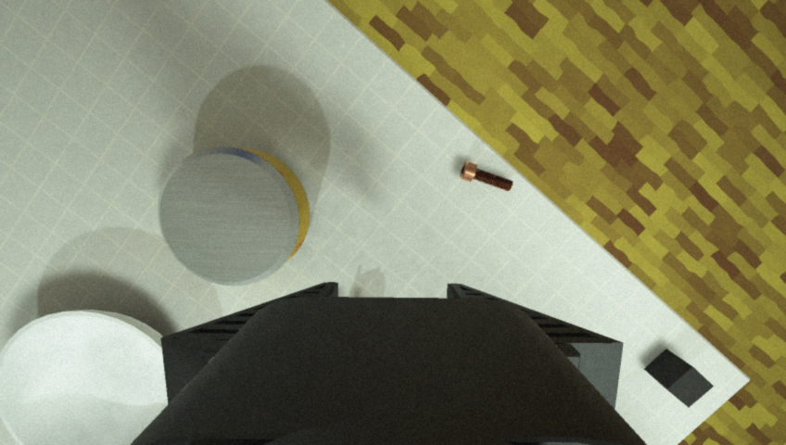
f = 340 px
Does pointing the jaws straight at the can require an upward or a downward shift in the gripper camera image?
Camera frame says up.
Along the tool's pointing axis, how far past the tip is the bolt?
69 mm forward.
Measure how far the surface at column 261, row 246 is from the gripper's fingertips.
The surface at column 261, row 246 is 90 mm away.
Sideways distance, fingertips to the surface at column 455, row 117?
42 mm to the right, more or less.
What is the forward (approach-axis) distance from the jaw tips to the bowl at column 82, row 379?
74 mm in the pointing direction.
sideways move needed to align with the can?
That's 94 mm to the left.
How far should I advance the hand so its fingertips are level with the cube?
Roughly 58 mm ahead of the tips.
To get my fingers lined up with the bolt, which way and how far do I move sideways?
Around 60 mm to the right.
